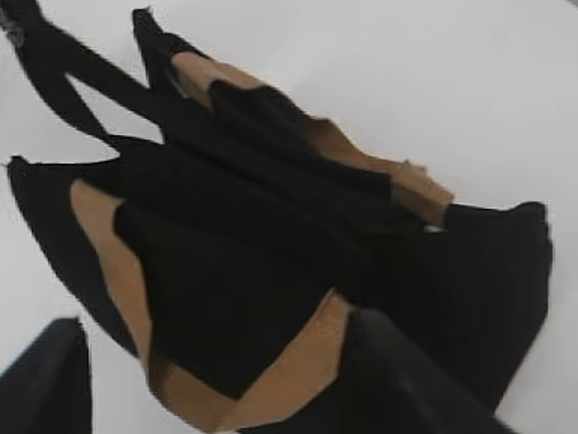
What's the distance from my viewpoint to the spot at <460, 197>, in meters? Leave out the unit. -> 0.493
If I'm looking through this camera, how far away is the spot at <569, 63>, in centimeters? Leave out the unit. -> 51.8
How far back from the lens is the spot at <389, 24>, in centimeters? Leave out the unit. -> 56.0
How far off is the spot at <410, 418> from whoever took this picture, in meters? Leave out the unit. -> 0.089
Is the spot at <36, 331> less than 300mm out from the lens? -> No
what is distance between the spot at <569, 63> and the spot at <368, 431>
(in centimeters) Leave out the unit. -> 47.0
